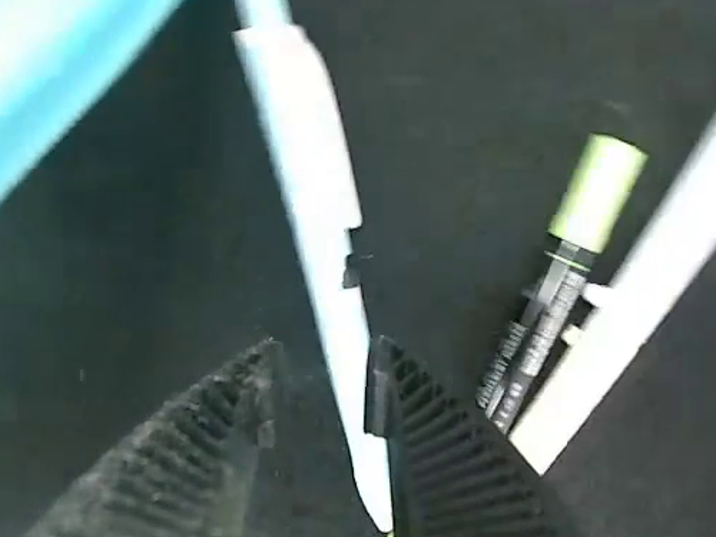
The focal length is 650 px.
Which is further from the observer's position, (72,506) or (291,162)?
(291,162)

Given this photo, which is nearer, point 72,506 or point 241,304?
point 72,506

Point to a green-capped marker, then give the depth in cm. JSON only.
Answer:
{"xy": [564, 277], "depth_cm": 17.2}

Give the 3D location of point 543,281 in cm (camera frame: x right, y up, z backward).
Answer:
(4.8, -0.3, -17.2)

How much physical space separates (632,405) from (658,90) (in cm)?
8.6

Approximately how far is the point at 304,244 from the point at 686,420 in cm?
12.1

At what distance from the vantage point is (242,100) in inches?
6.05

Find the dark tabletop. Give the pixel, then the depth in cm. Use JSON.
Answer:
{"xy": [50, 370], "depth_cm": 17.0}

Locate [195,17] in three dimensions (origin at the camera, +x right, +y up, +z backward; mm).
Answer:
(-37, 57, -148)

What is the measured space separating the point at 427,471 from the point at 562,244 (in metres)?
0.091

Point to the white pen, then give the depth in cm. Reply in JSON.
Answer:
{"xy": [310, 185], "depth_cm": 16.0}

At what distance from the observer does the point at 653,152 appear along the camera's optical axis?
16.5 cm

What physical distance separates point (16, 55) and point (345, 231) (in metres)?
0.083

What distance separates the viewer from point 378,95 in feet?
0.511

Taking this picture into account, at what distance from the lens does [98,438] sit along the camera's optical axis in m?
0.177

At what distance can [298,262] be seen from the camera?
167 millimetres

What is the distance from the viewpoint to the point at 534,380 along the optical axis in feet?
0.590

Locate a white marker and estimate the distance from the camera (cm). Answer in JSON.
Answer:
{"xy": [682, 226], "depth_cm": 17.1}

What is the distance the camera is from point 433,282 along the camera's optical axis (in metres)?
0.171

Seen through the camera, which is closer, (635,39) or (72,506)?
(72,506)

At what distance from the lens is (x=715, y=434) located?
0.193 m
